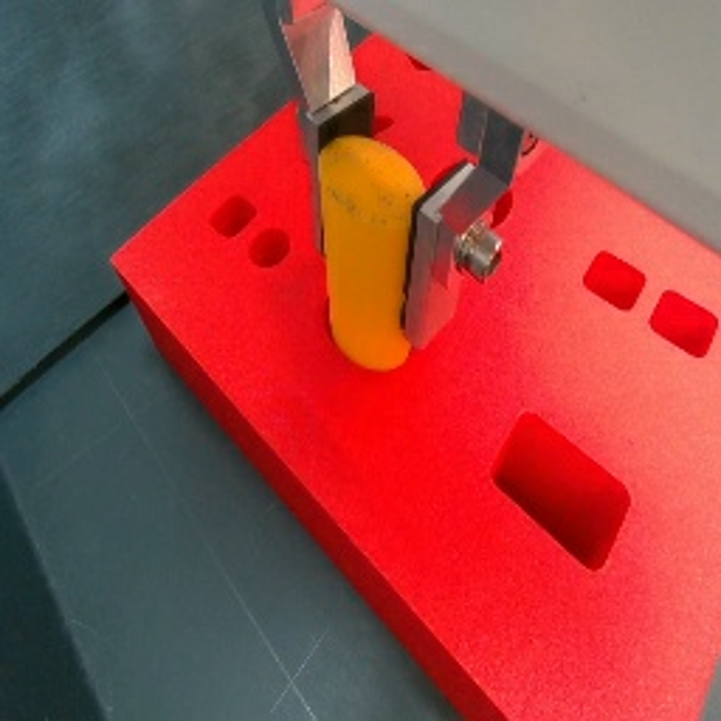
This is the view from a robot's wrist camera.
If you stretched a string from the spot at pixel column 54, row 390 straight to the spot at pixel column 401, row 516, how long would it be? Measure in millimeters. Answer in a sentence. The actual distance between the spot at pixel column 54, row 390 and the spot at pixel column 401, row 516 is close to 198 millimeters.
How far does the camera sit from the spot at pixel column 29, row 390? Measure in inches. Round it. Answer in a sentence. The camera sees the spot at pixel column 29, row 390 at a depth of 9 inches.
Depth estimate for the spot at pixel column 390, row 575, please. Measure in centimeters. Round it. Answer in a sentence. The z-distance from the camera to the spot at pixel column 390, row 575 is 13 centimeters.
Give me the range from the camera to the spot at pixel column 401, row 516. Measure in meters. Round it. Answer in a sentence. Measured from the camera, the spot at pixel column 401, row 516 is 0.14 meters away.
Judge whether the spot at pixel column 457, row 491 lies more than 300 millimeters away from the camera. no
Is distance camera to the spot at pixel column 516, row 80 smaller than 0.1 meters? yes
